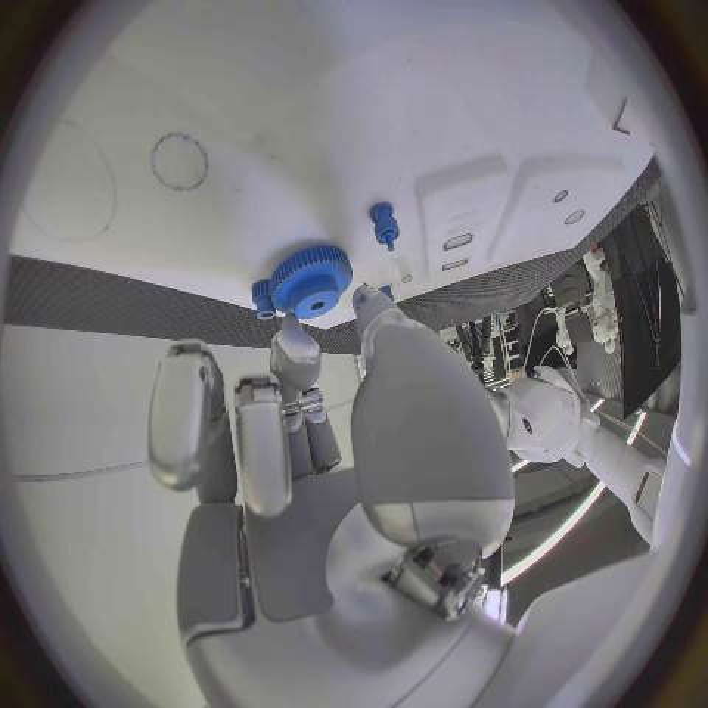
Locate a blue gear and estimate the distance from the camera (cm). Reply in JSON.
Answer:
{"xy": [310, 279], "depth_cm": 13.0}

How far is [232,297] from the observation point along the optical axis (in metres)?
0.154

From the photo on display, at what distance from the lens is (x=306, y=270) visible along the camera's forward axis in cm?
12.4

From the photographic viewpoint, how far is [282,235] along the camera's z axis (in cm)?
10.6

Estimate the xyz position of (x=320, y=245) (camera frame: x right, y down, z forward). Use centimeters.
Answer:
(-1.7, -5.8, 12.3)

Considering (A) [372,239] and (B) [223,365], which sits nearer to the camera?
(A) [372,239]

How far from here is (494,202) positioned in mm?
94

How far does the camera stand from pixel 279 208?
8.8 centimetres

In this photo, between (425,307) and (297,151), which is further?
(425,307)

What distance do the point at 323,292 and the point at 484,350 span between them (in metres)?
0.708

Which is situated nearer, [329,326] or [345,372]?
[329,326]

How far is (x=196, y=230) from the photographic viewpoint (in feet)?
0.261

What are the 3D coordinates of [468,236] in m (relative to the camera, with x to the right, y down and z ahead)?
(0.093, -0.072, 0.125)

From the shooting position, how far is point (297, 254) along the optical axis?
4.86 inches

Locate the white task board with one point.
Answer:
[487, 133]

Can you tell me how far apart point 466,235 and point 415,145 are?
8.2 centimetres

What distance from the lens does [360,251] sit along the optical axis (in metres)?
0.140

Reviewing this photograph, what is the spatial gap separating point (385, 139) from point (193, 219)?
0.310 feet

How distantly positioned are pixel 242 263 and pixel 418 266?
15.1 cm
